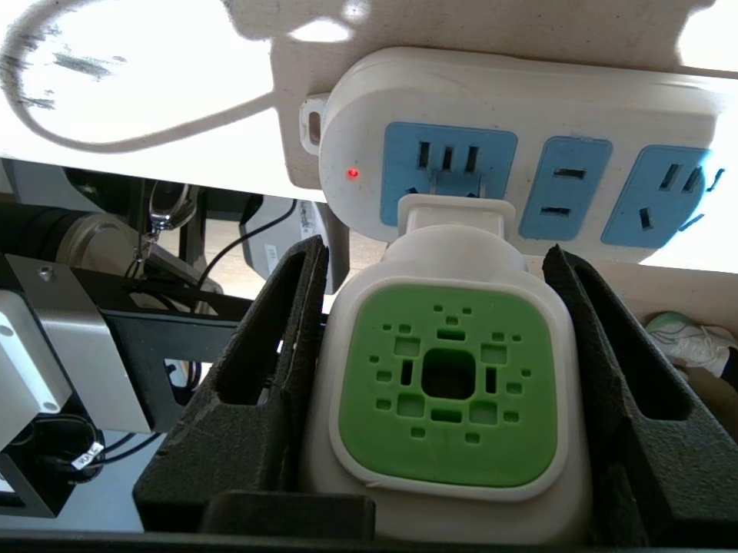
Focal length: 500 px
the long white plastic power strip located at (513, 99) vs pixel (518, 381) closest: pixel (518, 381)
pixel (415, 408) depth value: 7.6 centimetres
pixel (569, 80) or pixel (449, 329) in front: pixel (449, 329)
pixel (451, 509) z-depth: 6.8 centimetres
depth of pixel (566, 523): 6.7 centimetres
depth to pixel (535, 130): 12.3 centimetres
pixel (518, 381) to the long white plastic power strip located at (513, 99) straight line: 7.4 centimetres
